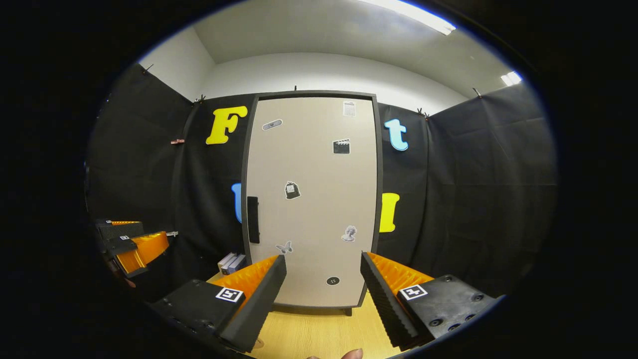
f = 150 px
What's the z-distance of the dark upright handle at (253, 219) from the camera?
34.9 cm
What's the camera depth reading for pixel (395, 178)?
76.1 cm
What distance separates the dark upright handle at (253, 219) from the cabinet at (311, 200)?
16.1 cm
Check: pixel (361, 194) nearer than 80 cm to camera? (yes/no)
Yes
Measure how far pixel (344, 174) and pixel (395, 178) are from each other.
56.8 cm
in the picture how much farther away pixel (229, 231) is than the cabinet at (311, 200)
49.5 cm
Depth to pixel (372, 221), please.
32.7 cm
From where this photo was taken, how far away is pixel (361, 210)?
32.9 cm
